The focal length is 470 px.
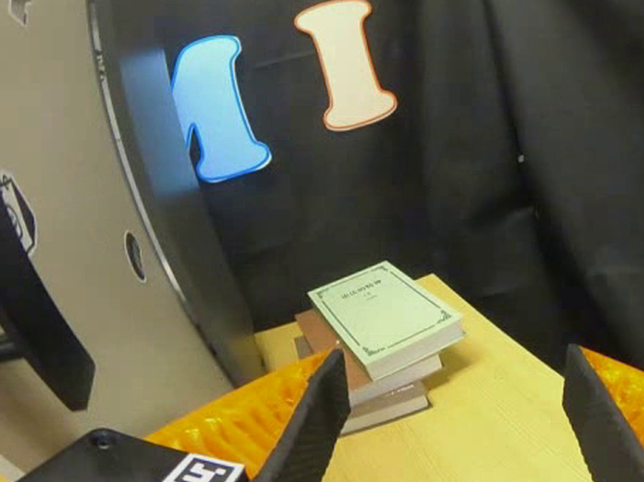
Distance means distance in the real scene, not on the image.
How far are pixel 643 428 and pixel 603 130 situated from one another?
0.76 m

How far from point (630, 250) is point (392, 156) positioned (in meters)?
0.54

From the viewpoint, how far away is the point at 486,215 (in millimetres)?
948

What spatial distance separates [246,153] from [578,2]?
70.6cm

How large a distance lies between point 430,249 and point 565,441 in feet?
2.08

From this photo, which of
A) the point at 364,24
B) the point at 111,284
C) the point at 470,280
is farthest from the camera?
the point at 470,280

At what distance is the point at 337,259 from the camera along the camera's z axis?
973 mm

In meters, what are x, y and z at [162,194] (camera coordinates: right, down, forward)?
(-0.158, -0.045, 0.423)

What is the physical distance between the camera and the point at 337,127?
89.4 cm

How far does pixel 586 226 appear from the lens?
2.463 ft

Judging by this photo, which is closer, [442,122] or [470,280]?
[442,122]

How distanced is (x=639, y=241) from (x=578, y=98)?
0.33 meters

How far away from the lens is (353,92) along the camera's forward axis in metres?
0.88

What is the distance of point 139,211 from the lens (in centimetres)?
38.9

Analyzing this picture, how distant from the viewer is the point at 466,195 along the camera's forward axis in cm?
93.9

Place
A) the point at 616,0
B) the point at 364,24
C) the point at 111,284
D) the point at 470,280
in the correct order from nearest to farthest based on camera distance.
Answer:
the point at 111,284 < the point at 616,0 < the point at 364,24 < the point at 470,280

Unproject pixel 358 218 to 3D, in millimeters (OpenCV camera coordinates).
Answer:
(78, -54, 963)

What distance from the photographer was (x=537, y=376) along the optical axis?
58.2 cm

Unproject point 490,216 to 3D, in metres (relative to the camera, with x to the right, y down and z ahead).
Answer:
(0.371, -0.056, 0.949)

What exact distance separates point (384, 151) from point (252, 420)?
2.865ft

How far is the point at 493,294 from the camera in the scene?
104.5 cm

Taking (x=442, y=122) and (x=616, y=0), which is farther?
(x=442, y=122)

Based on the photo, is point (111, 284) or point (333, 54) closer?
point (111, 284)
